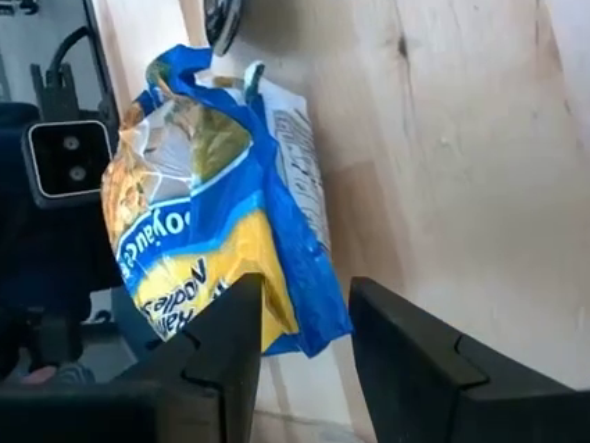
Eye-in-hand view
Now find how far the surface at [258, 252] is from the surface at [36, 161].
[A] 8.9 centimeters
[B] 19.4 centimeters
[B] 19.4 centimeters

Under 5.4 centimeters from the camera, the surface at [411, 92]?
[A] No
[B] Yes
[A] No

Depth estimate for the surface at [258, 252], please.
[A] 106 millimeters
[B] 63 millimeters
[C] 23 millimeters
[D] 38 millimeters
[A] 106 millimeters

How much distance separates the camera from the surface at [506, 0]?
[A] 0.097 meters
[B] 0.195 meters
[A] 0.097 meters

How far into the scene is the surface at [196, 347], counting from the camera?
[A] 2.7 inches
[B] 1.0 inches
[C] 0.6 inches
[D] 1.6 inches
[A] 2.7 inches

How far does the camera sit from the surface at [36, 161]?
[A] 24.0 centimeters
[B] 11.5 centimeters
[A] 24.0 centimeters

